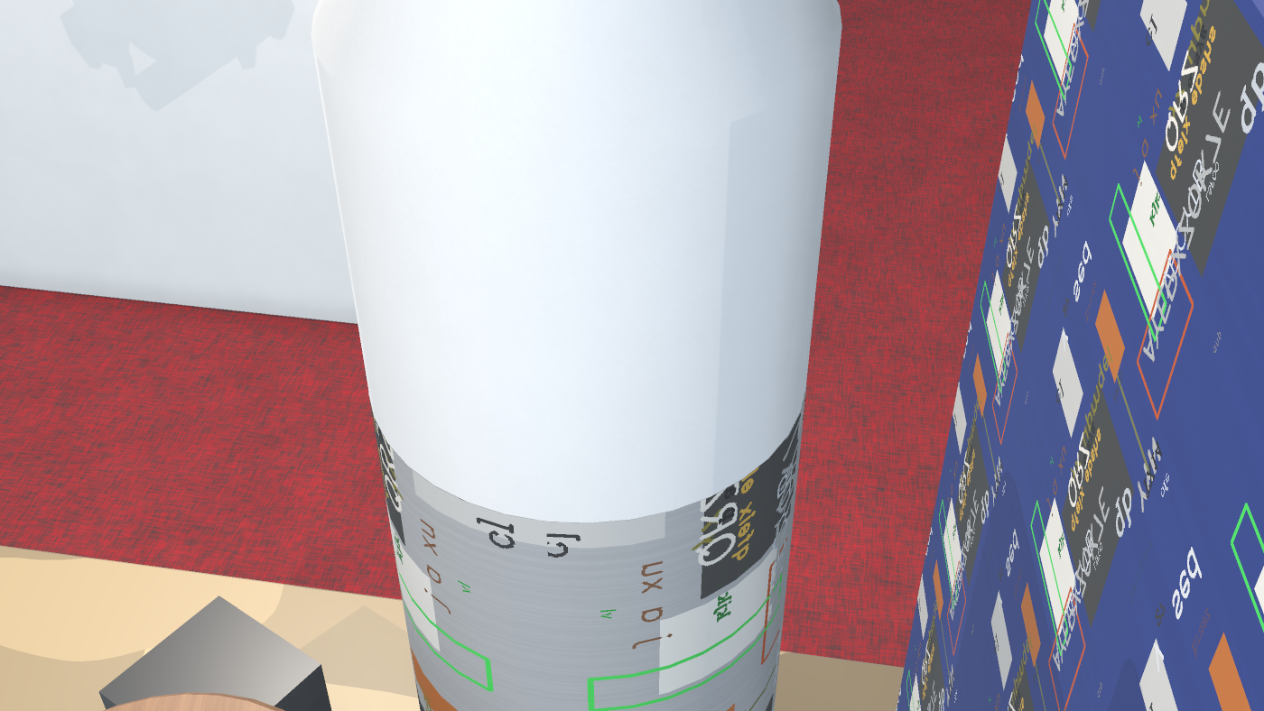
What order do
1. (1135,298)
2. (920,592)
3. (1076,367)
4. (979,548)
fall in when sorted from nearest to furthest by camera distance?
(1135,298)
(1076,367)
(979,548)
(920,592)

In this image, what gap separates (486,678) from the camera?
0.284 meters

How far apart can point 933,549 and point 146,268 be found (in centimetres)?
138.4

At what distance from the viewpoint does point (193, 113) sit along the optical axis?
1400 millimetres

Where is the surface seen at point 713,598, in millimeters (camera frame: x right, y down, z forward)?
(16, 48, 272)

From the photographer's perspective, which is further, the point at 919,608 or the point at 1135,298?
the point at 919,608

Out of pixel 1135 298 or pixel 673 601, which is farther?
pixel 673 601

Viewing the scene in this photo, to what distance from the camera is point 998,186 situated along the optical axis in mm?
251

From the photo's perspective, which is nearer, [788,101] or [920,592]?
[788,101]

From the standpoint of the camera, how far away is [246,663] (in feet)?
1.204

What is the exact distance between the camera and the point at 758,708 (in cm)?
31.6

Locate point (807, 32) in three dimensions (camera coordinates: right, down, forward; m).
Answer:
(0.027, -0.050, 0.214)

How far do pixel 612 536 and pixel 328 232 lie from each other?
49.89 inches

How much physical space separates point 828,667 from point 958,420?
15.6 centimetres

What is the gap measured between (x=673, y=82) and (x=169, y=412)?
1327 millimetres

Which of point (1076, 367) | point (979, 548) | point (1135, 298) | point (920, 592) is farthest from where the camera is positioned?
point (920, 592)

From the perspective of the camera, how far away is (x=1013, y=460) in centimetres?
23.2

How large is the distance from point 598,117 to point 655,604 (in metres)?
0.105

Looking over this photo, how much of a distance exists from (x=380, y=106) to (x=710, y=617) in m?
0.124

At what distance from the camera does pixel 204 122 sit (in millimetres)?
1405

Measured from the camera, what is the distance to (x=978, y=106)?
192.1 cm

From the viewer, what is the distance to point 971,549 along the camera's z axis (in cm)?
26.4

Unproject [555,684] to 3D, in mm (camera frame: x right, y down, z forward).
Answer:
(-15, 66, 278)
